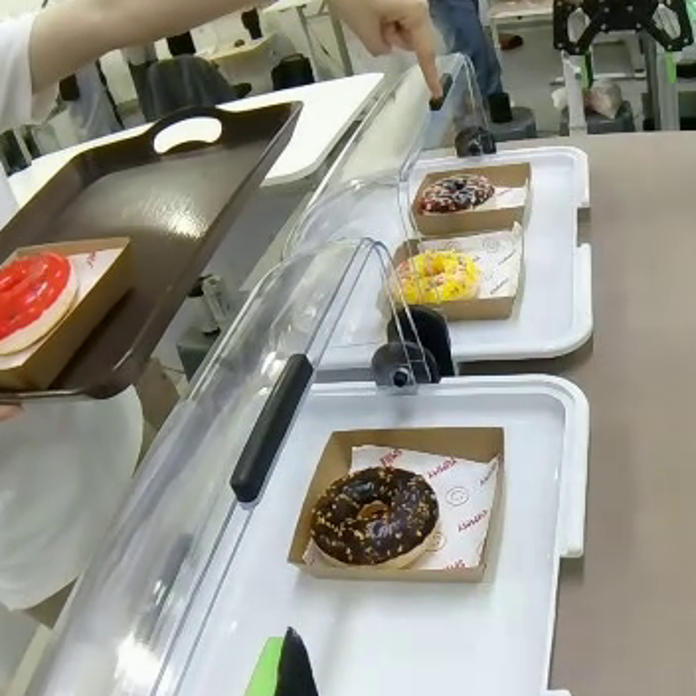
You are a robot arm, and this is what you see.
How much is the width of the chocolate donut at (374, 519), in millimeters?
90 mm
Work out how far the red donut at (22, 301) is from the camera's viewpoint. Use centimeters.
43.3 cm
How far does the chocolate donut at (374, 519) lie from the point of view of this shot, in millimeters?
506 mm
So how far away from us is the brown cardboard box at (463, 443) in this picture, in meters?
0.558 m
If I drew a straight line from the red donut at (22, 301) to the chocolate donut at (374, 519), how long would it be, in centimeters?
29.5 cm
